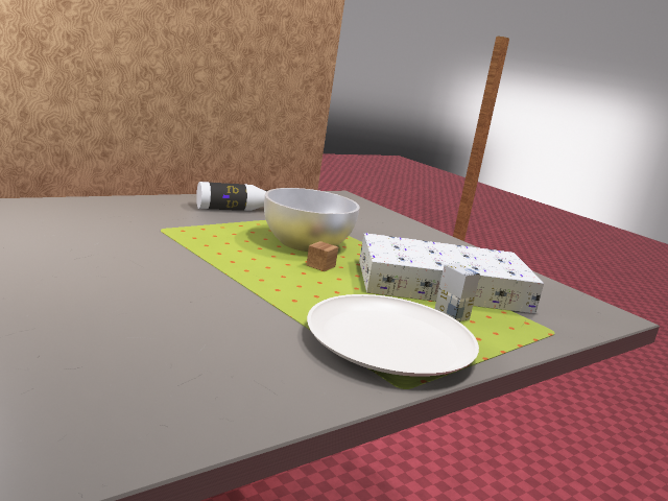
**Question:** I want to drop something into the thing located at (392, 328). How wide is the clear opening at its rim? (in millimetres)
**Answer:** 180 millimeters

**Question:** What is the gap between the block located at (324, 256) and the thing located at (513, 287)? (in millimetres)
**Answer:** 38 millimeters

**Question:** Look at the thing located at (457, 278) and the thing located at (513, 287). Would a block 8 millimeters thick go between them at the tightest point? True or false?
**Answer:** True

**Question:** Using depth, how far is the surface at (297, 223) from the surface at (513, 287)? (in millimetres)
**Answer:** 309 millimeters

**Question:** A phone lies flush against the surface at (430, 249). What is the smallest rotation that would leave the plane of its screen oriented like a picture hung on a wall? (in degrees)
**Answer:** 90°

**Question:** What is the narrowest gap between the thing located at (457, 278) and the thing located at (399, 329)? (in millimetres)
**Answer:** 25 millimeters

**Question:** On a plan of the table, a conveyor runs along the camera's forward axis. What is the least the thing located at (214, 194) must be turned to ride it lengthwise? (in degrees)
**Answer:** 66°

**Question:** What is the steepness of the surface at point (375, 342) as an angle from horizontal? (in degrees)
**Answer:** 0°

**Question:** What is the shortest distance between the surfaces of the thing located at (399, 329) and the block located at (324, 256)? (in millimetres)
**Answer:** 114 millimeters

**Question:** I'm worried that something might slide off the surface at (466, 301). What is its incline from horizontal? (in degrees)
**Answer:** 89°

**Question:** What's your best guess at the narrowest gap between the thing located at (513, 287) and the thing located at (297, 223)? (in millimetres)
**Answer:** 25 millimeters

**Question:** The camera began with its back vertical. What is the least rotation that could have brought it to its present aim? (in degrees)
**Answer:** 18°

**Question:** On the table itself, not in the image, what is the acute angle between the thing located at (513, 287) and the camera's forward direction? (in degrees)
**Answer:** 85°

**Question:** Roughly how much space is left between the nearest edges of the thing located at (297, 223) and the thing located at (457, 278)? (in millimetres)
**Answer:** 192 millimeters

